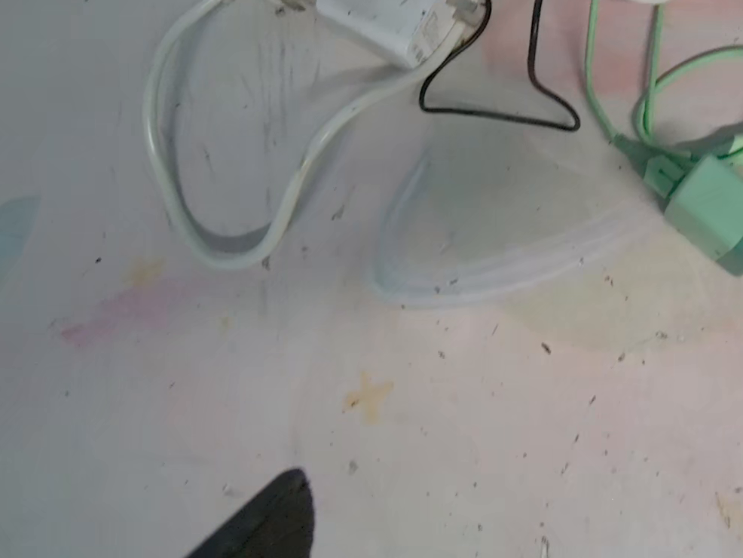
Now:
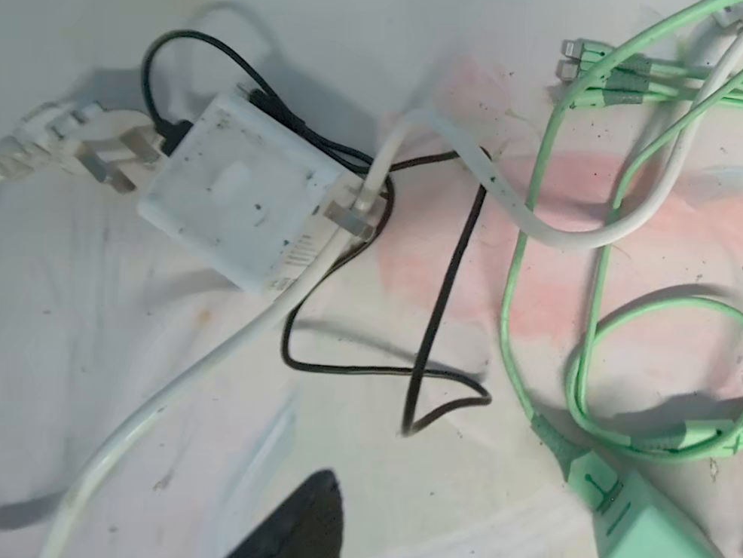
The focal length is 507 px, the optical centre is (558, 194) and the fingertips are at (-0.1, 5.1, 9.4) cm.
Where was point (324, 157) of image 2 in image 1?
out of view
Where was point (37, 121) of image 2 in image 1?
out of view
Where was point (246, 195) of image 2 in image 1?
out of view
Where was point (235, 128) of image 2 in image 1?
out of view
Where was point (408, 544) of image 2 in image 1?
[522, 245]
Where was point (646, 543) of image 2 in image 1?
[707, 181]
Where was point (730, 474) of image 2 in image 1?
out of view
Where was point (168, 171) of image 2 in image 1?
out of view
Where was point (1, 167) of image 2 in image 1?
out of view
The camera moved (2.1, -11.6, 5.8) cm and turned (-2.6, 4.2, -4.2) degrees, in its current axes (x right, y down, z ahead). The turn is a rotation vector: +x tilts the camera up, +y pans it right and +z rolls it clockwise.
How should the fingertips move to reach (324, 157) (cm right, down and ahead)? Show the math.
In image 1: out of view, so can't triangulate
Estimated depth ≈ 19.5 cm
Right of the camera = (x − centre x) × depth ÷ focal length = (324 − 558) × 19.5 ÷ 507 = -9.0 cm
Down from the camera = (y − centre y) × depth ÷ focal length = (157 − 194) × 19.5 ÷ 507 = -1.4 cm
From the fingertips = (right, down, depth) − fingertips = (-9.0, -1.4, 19.5) − (-0.1, 5.1, 9.4) = (-8.9, -6.5, 10.1) cm
Between the fingers? no
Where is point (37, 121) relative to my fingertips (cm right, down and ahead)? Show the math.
In image 1: out of view, so can't triangulate
Estimated depth ≈ 19.8 cm
Right of the camera = (x − centre x) × depth ÷ focal length = (37 − 558) × 19.8 ÷ 507 = -20.3 cm
Down from the camera = (y − centre y) × depth ÷ focal length = (121 − 194) × 19.8 ÷ 507 = -2.9 cm
From the fingertips = (right, down, depth) − fingertips = (-20.3, -2.9, 19.8) − (-0.1, 5.1, 9.4) = (-20.2, -8.0, 10.4) cm
Between the fingers? no
